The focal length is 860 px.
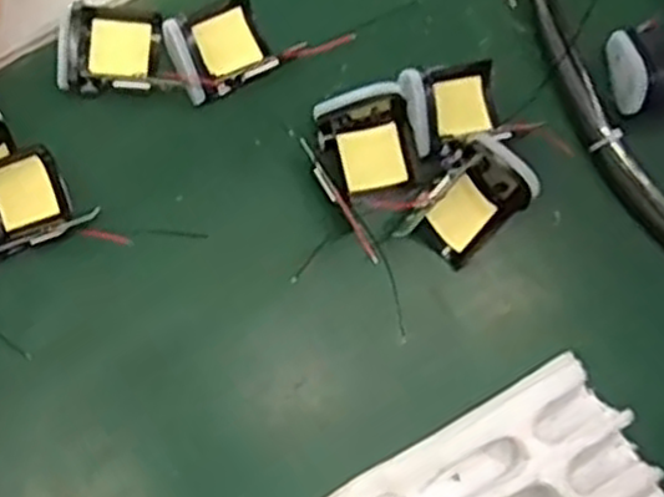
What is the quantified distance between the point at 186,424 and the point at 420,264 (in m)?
0.12

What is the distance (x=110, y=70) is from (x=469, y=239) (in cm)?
16.5

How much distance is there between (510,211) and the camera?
373 mm

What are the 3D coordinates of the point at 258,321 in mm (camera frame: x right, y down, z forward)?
(-31, 30, 354)

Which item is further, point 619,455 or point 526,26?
point 526,26

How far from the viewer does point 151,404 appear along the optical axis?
338 mm

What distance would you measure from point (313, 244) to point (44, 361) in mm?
120

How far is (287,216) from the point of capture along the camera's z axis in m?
0.36

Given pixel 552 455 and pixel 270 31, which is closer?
pixel 552 455

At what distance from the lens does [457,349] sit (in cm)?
36.1

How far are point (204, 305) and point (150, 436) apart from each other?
0.06 m

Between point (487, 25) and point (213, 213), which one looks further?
point (487, 25)

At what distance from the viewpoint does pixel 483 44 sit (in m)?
0.40

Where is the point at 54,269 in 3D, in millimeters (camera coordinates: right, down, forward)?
(-112, 8, 335)

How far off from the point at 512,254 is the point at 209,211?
0.411 feet

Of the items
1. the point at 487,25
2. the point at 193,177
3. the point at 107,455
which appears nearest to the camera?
the point at 107,455

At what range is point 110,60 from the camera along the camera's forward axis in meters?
0.36

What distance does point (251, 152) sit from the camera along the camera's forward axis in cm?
36.5

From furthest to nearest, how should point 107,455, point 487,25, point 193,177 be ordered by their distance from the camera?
point 487,25 > point 193,177 > point 107,455

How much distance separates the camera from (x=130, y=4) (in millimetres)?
366

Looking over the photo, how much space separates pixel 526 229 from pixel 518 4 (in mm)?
100

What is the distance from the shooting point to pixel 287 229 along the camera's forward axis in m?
0.36

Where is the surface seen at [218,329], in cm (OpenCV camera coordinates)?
(-4.7, 3.3, 35.1)
